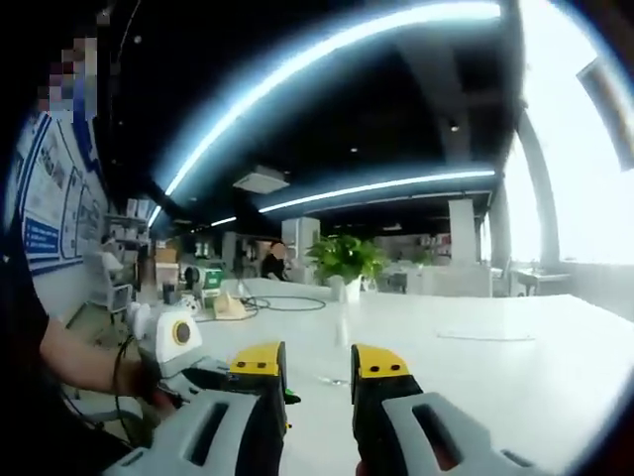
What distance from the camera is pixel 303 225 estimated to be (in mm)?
5602

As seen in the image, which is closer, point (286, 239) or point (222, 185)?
point (222, 185)

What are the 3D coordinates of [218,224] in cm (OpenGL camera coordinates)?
(-298.5, 58.6, -531.3)

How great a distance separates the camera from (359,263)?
90.6 cm

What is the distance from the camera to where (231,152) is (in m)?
3.010

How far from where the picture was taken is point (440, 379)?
26.9 centimetres

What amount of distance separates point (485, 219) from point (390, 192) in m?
2.681

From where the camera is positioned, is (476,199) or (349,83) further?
(476,199)

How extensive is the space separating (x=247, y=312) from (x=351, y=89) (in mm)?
2382

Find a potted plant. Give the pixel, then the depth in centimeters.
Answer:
(347, 258), 90.2 centimeters

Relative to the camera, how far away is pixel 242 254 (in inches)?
209.81

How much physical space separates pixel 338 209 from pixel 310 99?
141.59 inches

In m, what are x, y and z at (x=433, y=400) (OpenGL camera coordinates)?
(0.036, -0.051, -0.049)

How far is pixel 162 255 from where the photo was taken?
2.841 ft

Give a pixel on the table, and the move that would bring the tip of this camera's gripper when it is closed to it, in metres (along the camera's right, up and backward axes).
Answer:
[475,367], offset (0.273, -0.175, -0.144)

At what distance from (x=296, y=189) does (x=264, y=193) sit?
769mm

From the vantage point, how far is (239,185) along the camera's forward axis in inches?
159.66

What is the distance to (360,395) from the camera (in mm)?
65

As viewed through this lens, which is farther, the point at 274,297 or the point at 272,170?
the point at 272,170
